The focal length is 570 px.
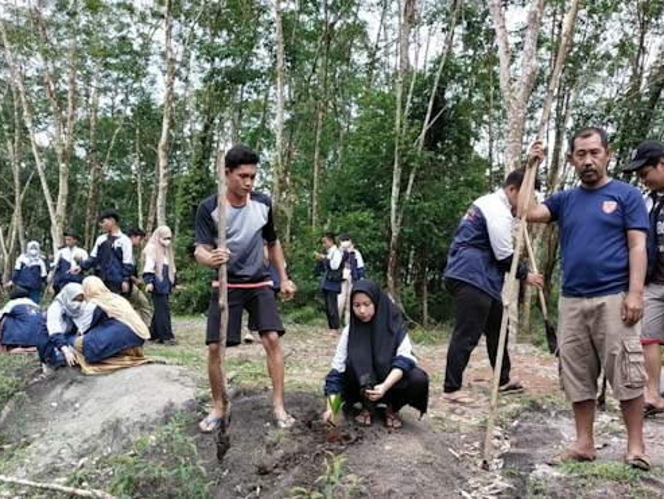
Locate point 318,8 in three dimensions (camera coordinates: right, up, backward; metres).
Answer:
(-0.35, 6.33, -15.05)

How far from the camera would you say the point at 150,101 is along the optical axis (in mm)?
19804

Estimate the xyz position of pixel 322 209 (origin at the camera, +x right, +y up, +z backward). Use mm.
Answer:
(-233, 986, -14181)

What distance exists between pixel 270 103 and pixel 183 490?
1752 centimetres

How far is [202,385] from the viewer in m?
5.19

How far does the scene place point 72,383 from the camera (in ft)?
18.7

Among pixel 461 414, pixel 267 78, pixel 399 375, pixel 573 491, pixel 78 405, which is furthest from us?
pixel 267 78

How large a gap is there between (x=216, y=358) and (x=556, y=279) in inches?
787

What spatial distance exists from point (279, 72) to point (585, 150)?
34.3ft

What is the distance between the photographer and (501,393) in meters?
4.91

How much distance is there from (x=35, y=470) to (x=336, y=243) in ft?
22.7

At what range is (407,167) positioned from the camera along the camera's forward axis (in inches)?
503

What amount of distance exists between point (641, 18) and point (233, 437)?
1538 cm

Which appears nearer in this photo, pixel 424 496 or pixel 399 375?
pixel 424 496

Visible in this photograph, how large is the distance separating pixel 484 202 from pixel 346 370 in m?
1.72

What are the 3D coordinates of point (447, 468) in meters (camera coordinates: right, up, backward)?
(0.68, -1.28, -3.34)

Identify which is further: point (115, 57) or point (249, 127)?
point (249, 127)

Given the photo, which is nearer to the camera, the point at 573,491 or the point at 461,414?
the point at 573,491

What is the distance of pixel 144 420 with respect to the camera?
4.51 metres

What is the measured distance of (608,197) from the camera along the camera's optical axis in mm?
3112

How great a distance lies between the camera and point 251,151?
3689 millimetres

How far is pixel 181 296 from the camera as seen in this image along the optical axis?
13.5m

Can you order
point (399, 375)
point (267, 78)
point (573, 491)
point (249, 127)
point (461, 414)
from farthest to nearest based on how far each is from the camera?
point (249, 127)
point (267, 78)
point (461, 414)
point (399, 375)
point (573, 491)
